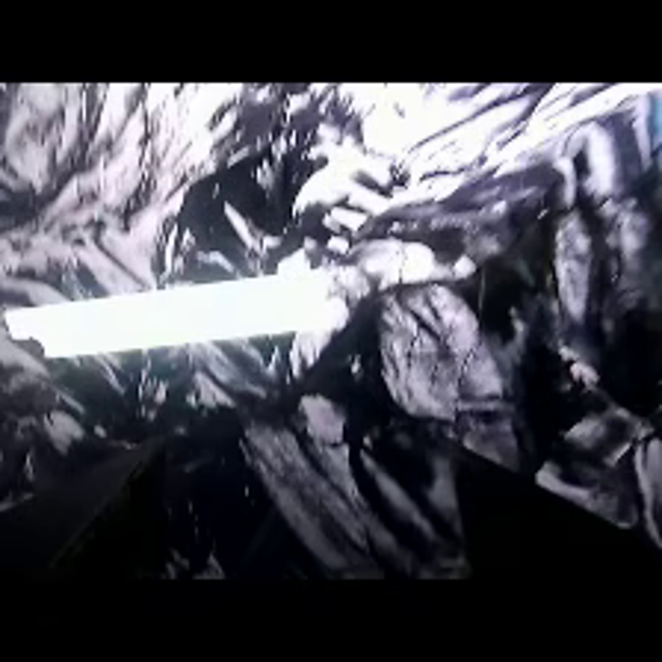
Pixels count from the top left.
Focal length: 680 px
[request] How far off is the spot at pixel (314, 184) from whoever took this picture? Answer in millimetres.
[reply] Approximately 376 mm.
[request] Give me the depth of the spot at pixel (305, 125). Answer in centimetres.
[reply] Roughly 37 cm from the viewpoint.
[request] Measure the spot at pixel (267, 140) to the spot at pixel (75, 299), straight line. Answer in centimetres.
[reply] That's roughly 16 cm.
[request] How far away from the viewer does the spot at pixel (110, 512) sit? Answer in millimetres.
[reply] I'd say 134 mm.
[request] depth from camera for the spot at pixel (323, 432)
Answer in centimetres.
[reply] 41 cm or so.
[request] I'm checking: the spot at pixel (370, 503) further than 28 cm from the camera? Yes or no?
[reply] yes
